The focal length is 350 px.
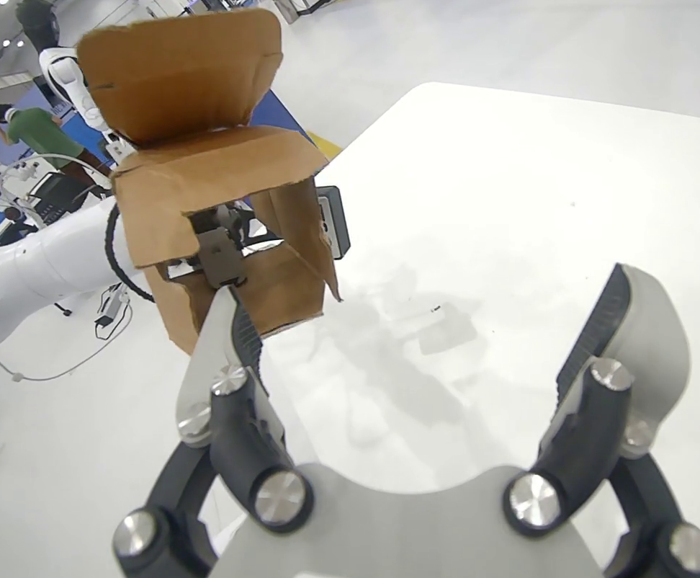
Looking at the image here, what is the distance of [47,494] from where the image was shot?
1.976 meters

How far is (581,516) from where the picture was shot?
23.9 cm

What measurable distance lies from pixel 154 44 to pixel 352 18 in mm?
5222

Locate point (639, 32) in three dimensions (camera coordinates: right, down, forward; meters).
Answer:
(1.440, -1.283, 1.393)

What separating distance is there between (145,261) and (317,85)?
376.7 centimetres

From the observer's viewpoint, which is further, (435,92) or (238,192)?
(435,92)

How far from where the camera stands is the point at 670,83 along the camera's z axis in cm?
115.0

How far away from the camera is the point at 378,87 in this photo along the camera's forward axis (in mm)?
2558

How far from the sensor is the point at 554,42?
171.4 centimetres

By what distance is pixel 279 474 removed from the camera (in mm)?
65

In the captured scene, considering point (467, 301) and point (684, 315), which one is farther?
point (467, 301)

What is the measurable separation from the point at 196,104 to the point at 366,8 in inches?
208.94

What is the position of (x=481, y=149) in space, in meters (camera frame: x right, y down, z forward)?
(0.215, -0.222, 0.517)

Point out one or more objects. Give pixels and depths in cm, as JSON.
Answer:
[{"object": "carton", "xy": [213, 191], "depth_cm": 13.5}]

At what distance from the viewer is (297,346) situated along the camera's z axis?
505 millimetres

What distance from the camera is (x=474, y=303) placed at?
38.4 centimetres

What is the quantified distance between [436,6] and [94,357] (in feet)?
13.325

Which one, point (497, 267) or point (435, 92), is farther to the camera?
point (435, 92)
